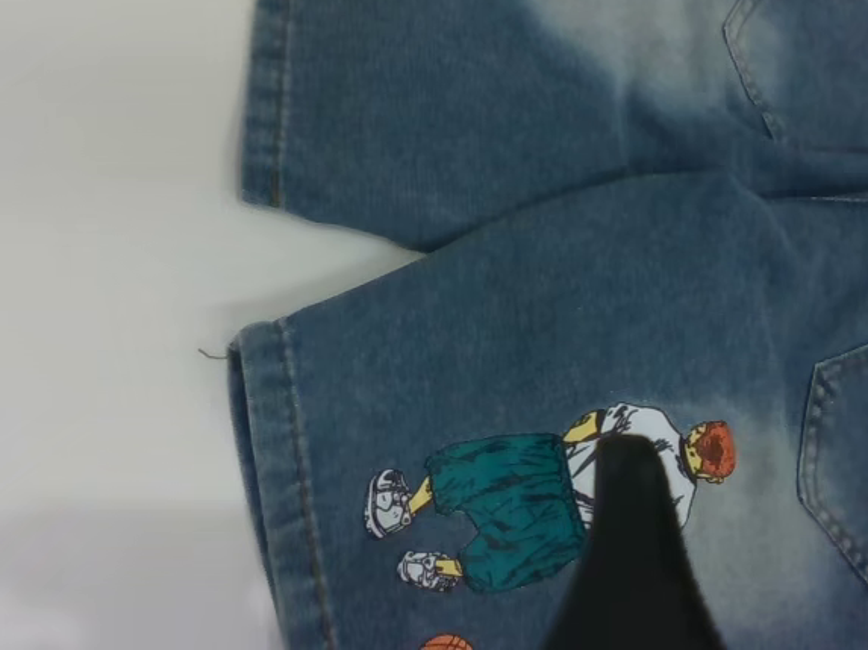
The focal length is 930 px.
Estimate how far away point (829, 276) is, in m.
0.456
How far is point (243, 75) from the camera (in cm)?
40.0
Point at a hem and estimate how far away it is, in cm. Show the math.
Pixel: (267, 421)
Opposite edges: (247, 494), (310, 484)
Size in the image = √((310 − 247)² + (494 − 484)²) = 64 px
Physical size ≈ 2.4 cm
Distance = focal length × physical size ÷ size in the image = 930 × 2.4 ÷ 64 = 34.9 cm
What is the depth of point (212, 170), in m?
0.385
